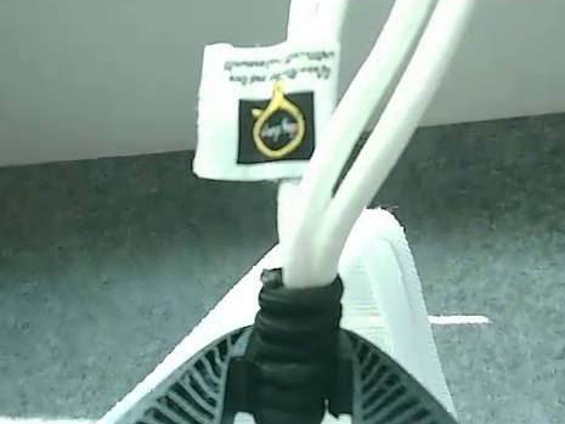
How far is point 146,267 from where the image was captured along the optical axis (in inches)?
17.12

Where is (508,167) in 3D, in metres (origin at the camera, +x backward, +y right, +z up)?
(-0.379, 0.160, 0.032)

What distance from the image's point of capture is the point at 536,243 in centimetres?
34.4

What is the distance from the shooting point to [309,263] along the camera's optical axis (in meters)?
0.114

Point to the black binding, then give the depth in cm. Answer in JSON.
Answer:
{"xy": [293, 311], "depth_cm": 11.5}

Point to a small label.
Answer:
(266, 109)

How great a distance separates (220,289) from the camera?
0.402m

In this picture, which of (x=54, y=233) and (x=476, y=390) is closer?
(x=476, y=390)

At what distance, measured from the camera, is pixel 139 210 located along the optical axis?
46.9cm

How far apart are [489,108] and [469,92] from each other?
0.023 m

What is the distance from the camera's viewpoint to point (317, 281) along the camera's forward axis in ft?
0.379

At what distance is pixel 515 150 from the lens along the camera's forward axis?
0.384 metres

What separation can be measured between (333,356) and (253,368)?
1.8 cm

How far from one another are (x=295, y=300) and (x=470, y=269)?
0.264m

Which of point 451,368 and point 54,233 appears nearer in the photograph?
point 451,368

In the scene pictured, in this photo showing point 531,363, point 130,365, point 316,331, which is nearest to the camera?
point 316,331

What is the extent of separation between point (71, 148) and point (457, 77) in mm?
334

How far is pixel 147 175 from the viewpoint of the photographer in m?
0.488

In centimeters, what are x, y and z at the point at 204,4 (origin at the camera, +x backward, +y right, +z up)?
(-35.2, -4.8, 12.9)
